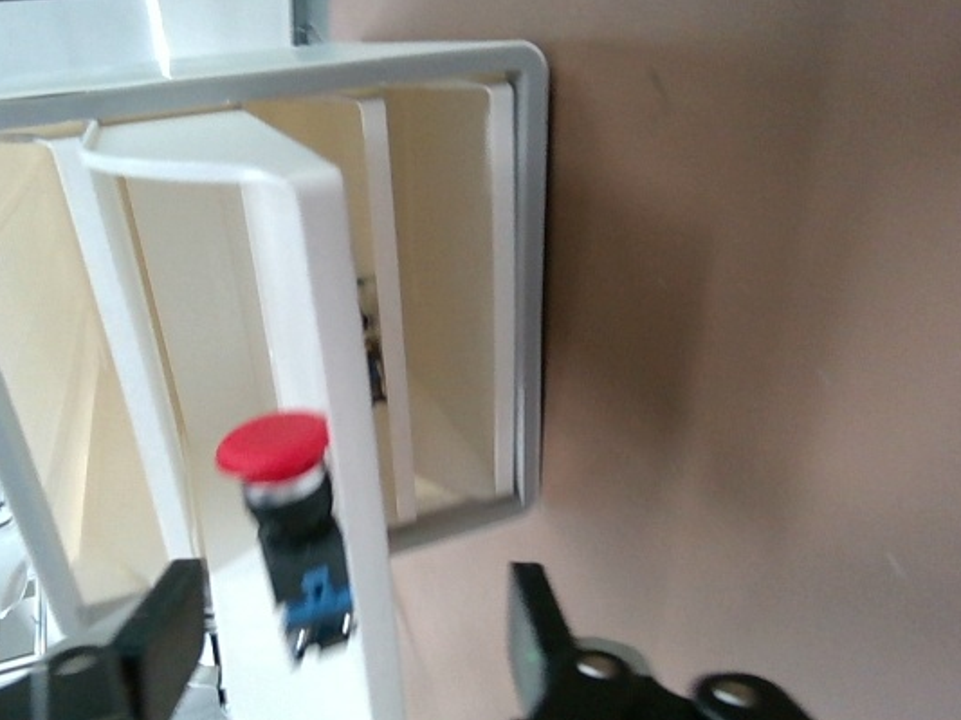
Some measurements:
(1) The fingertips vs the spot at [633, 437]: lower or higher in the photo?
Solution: The fingertips are lower in the photo.
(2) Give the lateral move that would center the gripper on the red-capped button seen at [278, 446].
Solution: Probably 2.7 centimeters left.
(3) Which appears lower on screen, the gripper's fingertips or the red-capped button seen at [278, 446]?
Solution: In the frame, the gripper's fingertips appear lower than the red-capped button seen at [278, 446].
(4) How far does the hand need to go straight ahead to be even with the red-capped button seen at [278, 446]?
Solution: 5.4 centimeters from the fingertips.
